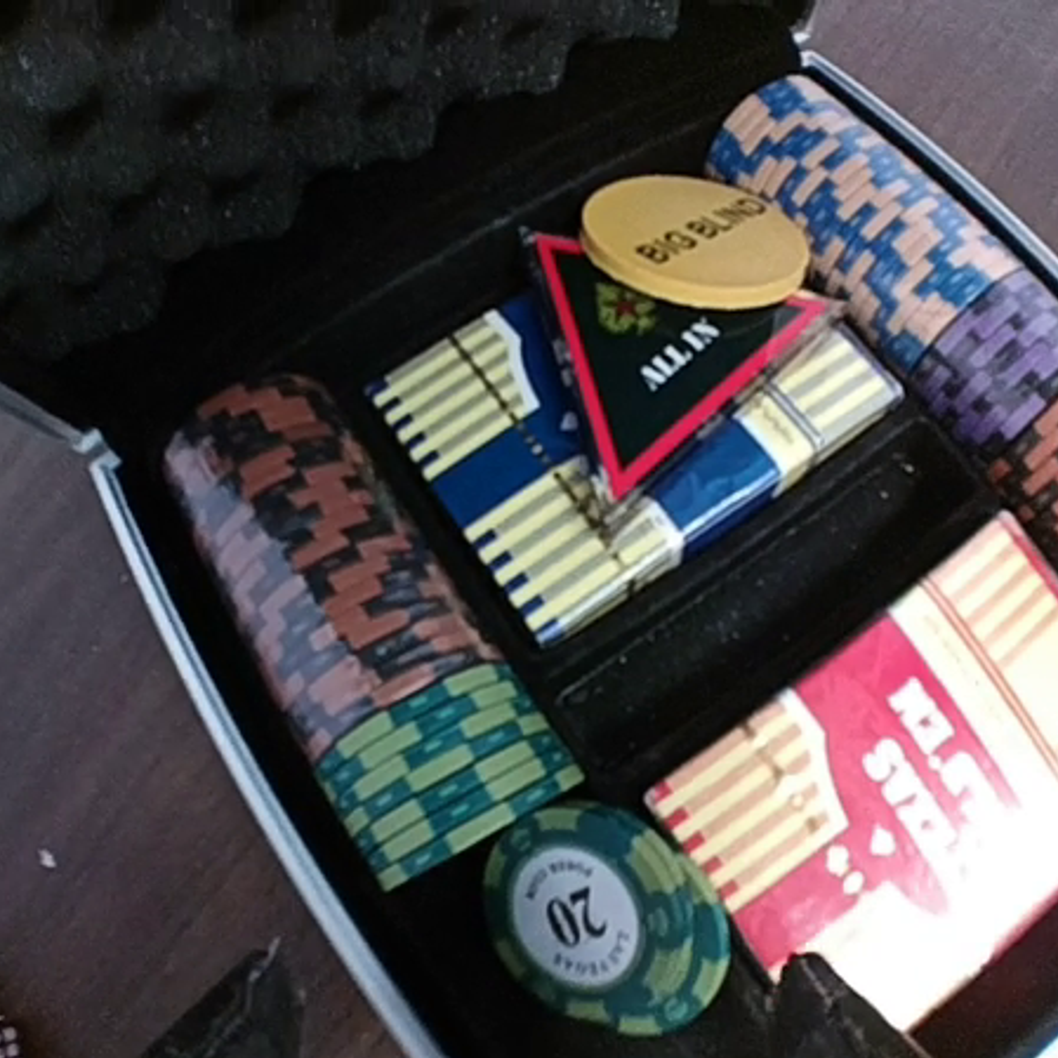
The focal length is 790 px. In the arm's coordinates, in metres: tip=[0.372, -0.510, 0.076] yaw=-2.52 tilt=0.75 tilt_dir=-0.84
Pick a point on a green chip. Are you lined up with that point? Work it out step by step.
Green chip: pixel (604, 920)
Spot straight below the gripper: (555, 959)
Error right in the picture ≈ 0.009 m
Error up in the picture ≈ 0.009 m
Picture right, in the arm's axes = (cos(yaw), sin(yaw)) = (cos(-2.52), sin(-2.52)) = (-0.813, -0.582)
Picture up, in the arm's axes = (-sin(yaw), cos(yaw)) = (0.582, -0.813)
Move = error right × picture right + error up × picture up = 0.009 × (-0.813, -0.582) + 0.009 × (0.582, -0.813) = (-0.002, -0.013) m
Target = tip + move = (0.372, -0.510) + (-0.002, -0.013) = (0.370, -0.523) m
Distance to move = √((-0.002)² + (-0.013)²) = 0.013 m
Lined up (within 0.02 m)? 0.013 < 0.02, so yes
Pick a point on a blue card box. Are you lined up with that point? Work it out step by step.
Blue card box: pixel (564, 472)
Spot straight below the gripper: (555, 959)
Error right in the picture ≈ 0.003 m
Error up in the picture ≈ 0.088 m
Picture right, in the arm's axes = (cos(yaw), sin(yaw)) = (cos(-2.52), sin(-2.52)) = (-0.813, -0.582)
Picture up, in the arm's axes = (-sin(yaw), cos(yaw)) = (0.582, -0.813)
Move = error right × picture right + error up × picture up = 0.003 × (-0.813, -0.582) + 0.088 × (0.582, -0.813) = (0.049, -0.073) m
Target = tip + move = (0.372, -0.510) + (0.049, -0.073) = (0.421, -0.583) m
Distance to move = √(0.049² + (-0.073)²) = 0.088 m
Lined up (within 0.02 m)? 0.088 ≥ 0.02, so no
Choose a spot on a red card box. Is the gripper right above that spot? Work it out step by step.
Red card box: pixel (922, 778)
Spot straight below the gripper: (555, 959)
Error right in the picture ≈ 0.065 m
Error up in the picture ≈ 0.029 m
Picture right, in the arm's axes = (cos(yaw), sin(yaw)) = (cos(-2.52), sin(-2.52)) = (-0.813, -0.582)
Picture up, in the arm's axes = (-sin(yaw), cos(yaw)) = (0.582, -0.813)
Move = error right × picture right + error up × picture up = 0.065 × (-0.813, -0.582) + 0.029 × (0.582, -0.813) = (-0.036, -0.061) m
Target = tip + move = (0.372, -0.510) + (-0.036, -0.061) = (0.336, -0.571) m
Distance to move = √((-0.036)² + (-0.061)²) = 0.071 m
Lined up (within 0.02 m)? 0.071 ≥ 0.02, so no
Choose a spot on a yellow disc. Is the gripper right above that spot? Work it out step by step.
Yellow disc: pixel (693, 241)
Spot straight below the gripper: (555, 959)
Error right in the picture ≈ 0.031 m
Error up in the picture ≈ 0.132 m
Picture right, in the arm's axes = (cos(yaw), sin(yaw)) = (cos(-2.52), sin(-2.52)) = (-0.813, -0.582)
Picture up, in the arm's axes = (-sin(yaw), cos(yaw)) = (0.582, -0.813)
Move = error right × picture right + error up × picture up = 0.031 × (-0.813, -0.582) + 0.132 × (0.582, -0.813) = (0.052, -0.125) m
Target = tip + move = (0.372, -0.510) + (0.052, -0.125) = (0.424, -0.635) m
Distance to move = √(0.052² + (-0.125)²) = 0.135 m
Lined up (within 0.02 m)? 0.135 ≥ 0.02, so no
